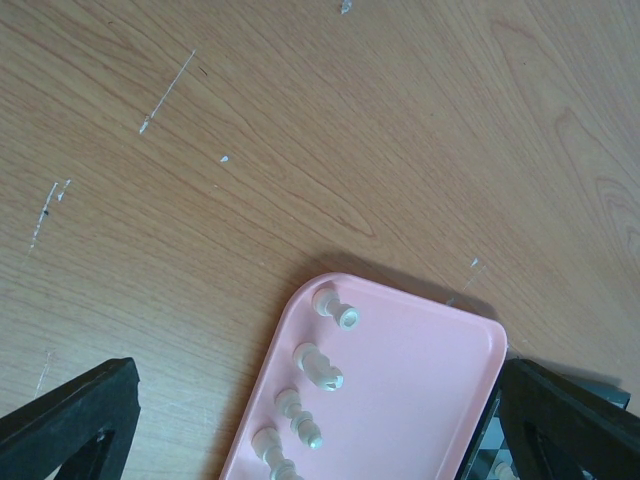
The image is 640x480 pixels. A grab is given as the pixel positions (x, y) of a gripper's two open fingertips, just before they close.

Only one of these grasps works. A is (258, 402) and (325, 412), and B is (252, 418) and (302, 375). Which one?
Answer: A

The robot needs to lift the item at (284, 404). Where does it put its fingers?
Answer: [[253, 409], [329, 407]]

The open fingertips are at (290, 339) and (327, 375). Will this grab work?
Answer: Yes

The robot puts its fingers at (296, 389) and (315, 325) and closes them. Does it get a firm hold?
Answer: Yes

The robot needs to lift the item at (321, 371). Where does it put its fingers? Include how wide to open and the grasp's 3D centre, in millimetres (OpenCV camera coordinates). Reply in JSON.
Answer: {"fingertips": [[270, 349], [344, 362]], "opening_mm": 56, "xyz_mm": [-4, 70, 241]}

